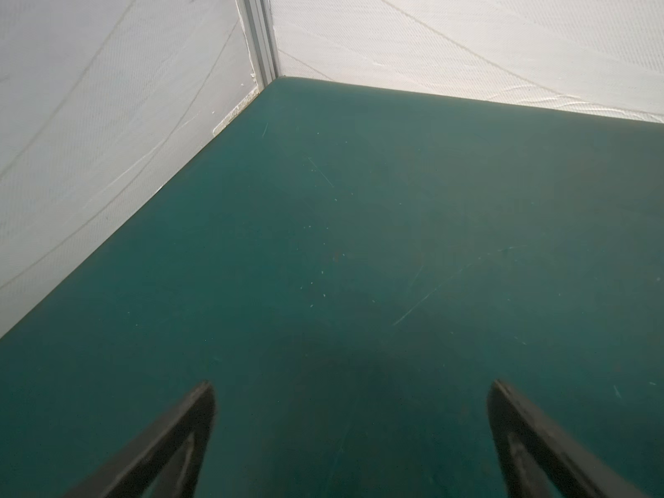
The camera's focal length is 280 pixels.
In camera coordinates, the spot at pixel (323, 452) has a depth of 0.144 m.
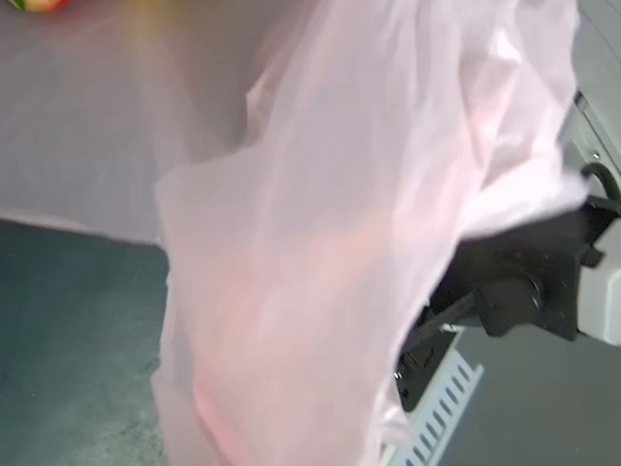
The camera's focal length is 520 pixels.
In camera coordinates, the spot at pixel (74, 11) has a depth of 0.317 m.
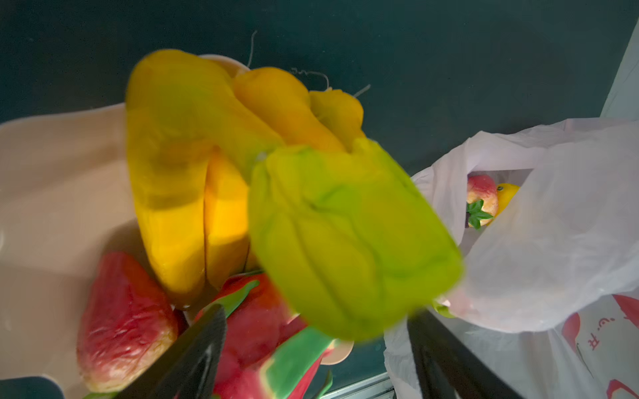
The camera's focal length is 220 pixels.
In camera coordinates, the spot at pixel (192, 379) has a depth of 0.076 m.
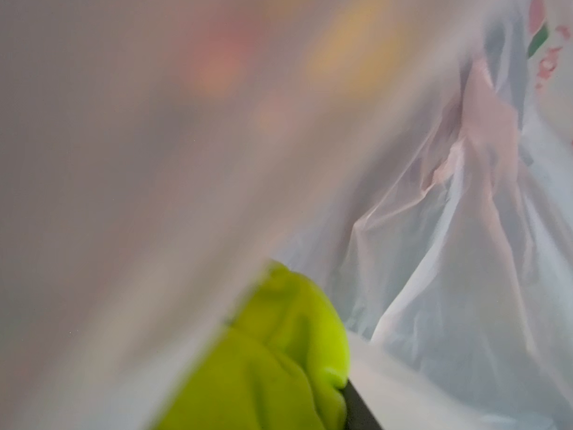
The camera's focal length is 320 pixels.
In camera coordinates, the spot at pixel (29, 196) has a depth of 0.141 m.
